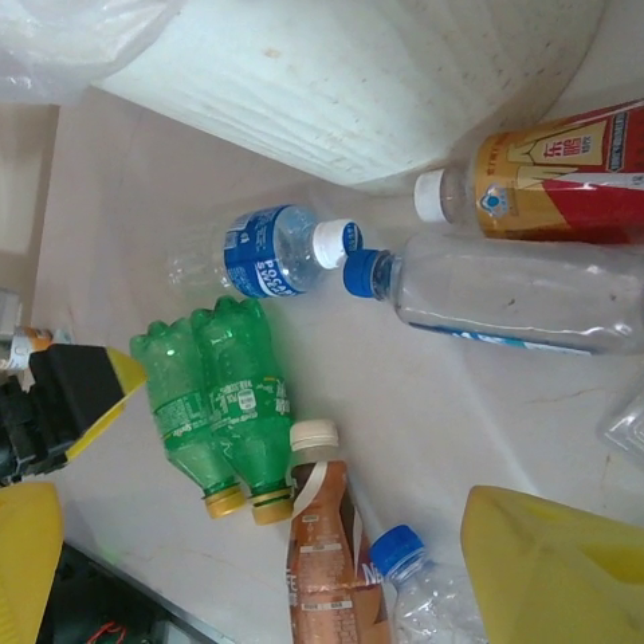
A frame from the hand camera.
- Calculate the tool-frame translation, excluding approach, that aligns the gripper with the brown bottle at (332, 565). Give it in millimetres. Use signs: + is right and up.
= 42, -190
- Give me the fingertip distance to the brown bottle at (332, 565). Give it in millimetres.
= 240
